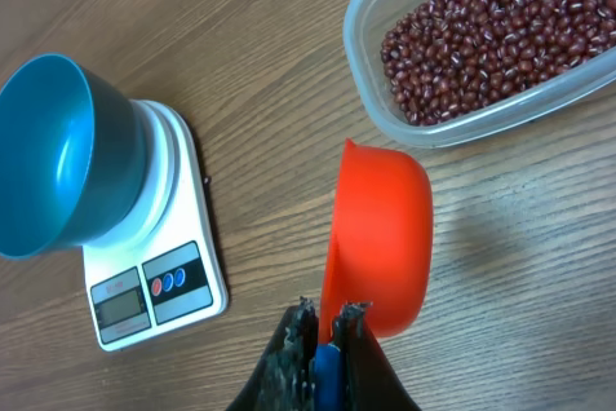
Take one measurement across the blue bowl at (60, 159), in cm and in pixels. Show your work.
Real span ≈ 16.3 cm
Edge pixels: (11, 257), (100, 80)
Span in the image = √((100 - 11)² + (257 - 80)²) = 198 px
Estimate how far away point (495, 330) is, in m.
0.253
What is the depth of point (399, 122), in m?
0.228
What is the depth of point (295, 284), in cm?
32.1
